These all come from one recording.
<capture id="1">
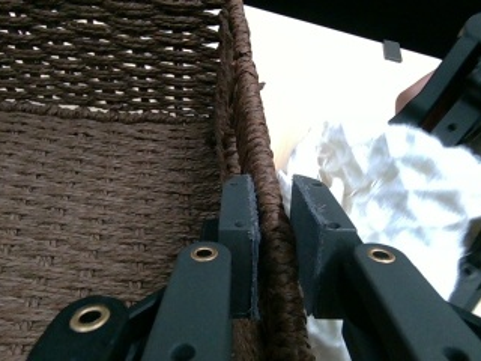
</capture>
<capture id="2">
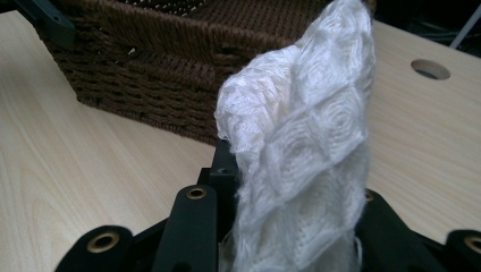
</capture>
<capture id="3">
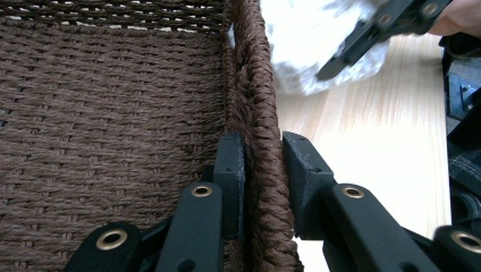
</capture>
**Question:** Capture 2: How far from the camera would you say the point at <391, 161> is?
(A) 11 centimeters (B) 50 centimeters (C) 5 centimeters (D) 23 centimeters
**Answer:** D

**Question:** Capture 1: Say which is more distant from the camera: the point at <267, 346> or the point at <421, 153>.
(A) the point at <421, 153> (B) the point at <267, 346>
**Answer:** A

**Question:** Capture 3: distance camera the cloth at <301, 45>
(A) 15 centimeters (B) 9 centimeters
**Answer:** A

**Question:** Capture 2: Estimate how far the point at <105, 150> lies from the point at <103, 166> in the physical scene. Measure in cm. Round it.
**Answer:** 2 centimeters

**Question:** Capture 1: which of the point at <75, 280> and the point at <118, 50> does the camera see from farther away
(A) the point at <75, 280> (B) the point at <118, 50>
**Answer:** B

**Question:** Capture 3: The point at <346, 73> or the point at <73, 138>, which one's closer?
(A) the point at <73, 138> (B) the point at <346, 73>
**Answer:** B

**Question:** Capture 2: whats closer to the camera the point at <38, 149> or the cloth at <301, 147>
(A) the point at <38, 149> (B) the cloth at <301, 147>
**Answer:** B

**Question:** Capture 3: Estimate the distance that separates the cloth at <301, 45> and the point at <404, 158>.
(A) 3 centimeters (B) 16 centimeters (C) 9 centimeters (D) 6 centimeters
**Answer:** B

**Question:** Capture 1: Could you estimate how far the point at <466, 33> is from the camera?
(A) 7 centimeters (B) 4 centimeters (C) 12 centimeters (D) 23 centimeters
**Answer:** C

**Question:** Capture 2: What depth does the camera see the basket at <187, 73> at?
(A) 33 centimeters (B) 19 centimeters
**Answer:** B

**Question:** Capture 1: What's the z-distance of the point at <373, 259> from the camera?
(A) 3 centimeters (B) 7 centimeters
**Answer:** B

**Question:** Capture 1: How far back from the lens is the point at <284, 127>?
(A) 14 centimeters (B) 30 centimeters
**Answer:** B

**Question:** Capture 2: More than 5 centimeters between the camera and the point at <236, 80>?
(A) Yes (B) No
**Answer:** A

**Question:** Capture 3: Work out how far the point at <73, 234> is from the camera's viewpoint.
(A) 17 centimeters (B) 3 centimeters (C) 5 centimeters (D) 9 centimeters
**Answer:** A

